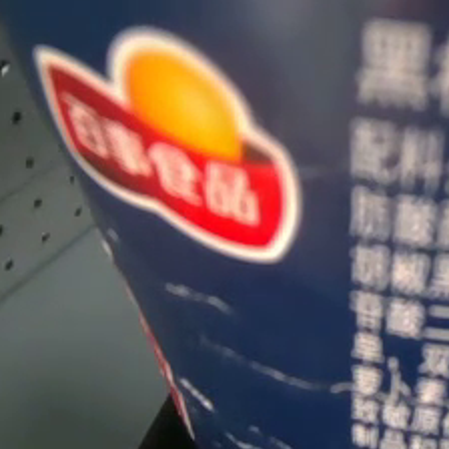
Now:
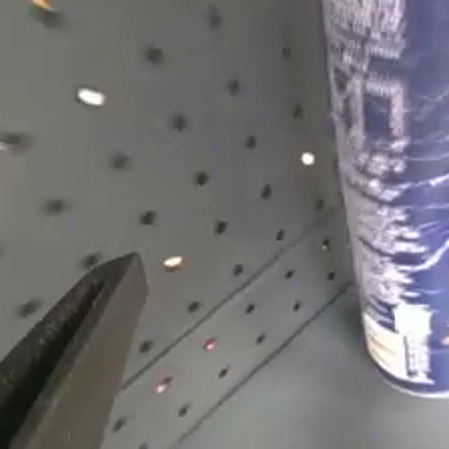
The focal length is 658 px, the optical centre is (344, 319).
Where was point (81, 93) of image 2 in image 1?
out of view
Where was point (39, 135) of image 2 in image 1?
out of view
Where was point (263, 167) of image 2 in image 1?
out of view
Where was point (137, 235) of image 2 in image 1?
out of view
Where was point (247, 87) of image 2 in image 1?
out of view
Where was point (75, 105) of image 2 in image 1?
out of view
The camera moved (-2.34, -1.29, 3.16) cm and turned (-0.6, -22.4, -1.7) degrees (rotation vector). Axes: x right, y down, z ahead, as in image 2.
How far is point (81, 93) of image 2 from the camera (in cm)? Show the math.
In image 1: out of view, so can't triangulate
Depth ≈ 19.1 cm
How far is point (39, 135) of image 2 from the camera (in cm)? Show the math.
In image 1: out of view, so can't triangulate
Depth ≈ 18.9 cm
